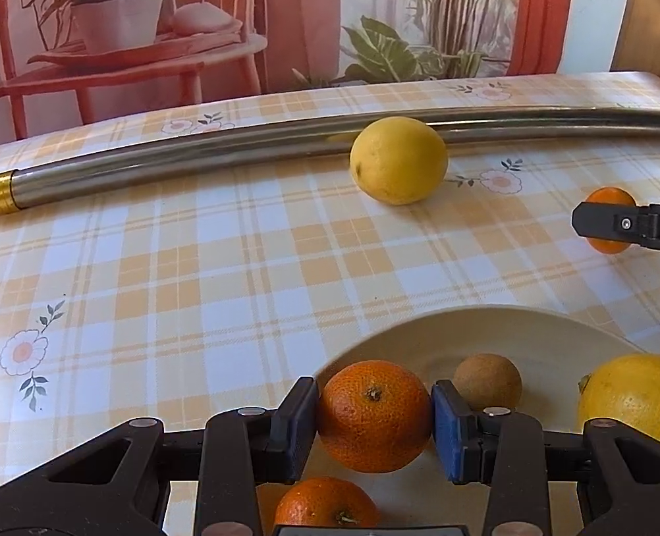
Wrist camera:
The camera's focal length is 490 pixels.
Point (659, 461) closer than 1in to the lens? no
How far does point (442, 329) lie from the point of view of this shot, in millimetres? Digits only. 205
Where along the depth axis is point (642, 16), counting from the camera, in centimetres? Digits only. 53.8
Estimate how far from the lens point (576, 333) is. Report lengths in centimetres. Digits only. 19.9
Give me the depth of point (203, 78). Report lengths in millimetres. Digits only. 714
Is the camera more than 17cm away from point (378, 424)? no
